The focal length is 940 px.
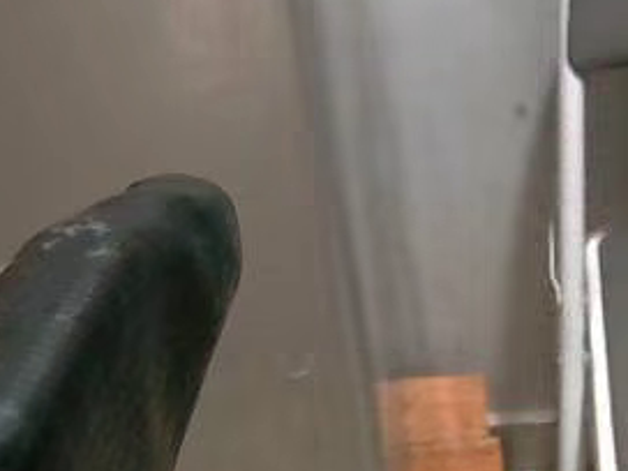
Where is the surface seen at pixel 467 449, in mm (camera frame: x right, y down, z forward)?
(152, 210, 930)

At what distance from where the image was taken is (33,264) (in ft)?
0.265

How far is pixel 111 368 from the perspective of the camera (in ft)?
0.249

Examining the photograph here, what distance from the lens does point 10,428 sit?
0.215 ft

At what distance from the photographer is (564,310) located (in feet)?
2.534

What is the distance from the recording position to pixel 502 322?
1.053m

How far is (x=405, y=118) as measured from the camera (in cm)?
92.9

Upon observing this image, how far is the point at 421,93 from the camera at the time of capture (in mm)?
917

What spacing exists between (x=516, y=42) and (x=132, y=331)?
85.6 cm

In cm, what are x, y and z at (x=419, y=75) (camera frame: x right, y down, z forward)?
(10.3, -15.6, 90.9)

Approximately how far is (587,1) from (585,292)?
248 millimetres

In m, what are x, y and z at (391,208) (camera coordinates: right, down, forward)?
(0.081, -0.027, 0.973)

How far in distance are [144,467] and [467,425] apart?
0.905m

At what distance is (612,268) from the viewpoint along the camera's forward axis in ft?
2.649

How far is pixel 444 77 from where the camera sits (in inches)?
35.77
